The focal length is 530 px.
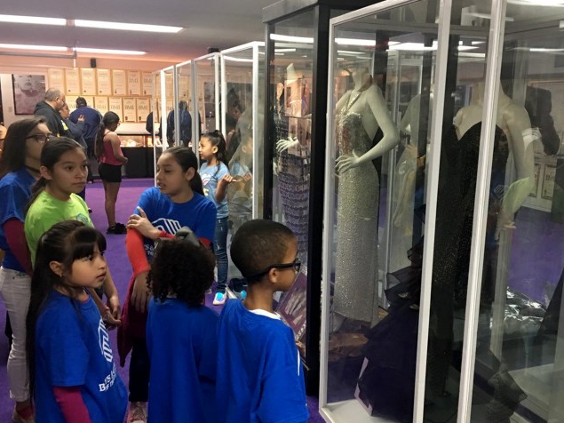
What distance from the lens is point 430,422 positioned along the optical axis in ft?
7.05

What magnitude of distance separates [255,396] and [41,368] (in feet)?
2.55

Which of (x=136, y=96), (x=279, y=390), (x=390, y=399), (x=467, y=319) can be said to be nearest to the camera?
(x=279, y=390)

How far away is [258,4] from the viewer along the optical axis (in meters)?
5.55

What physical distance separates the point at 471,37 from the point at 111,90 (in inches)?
436

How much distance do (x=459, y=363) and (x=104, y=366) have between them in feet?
4.35

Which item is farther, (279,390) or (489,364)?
(489,364)

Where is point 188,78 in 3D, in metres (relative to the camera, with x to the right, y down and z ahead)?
(-1.04, -1.49, 6.00)

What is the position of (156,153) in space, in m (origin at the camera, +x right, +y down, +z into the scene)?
(-2.05, -0.95, 8.79)

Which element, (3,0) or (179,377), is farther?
(3,0)

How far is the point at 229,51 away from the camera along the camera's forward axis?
165 inches

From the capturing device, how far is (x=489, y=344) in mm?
1946

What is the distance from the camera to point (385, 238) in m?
2.70

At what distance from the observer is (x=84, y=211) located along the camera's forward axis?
7.86 feet

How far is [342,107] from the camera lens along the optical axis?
8.38ft

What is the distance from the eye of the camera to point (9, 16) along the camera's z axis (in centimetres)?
658

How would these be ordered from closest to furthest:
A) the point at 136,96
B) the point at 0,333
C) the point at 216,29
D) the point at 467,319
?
the point at 467,319 → the point at 0,333 → the point at 216,29 → the point at 136,96

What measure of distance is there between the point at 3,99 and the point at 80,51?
207 cm

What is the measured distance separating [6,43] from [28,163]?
347 inches

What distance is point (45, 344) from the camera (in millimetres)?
1639

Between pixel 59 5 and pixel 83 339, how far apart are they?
5.08 meters

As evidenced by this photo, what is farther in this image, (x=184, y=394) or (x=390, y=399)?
(x=390, y=399)

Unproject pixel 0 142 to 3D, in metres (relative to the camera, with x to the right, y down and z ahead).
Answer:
(-1.70, -0.41, 3.26)
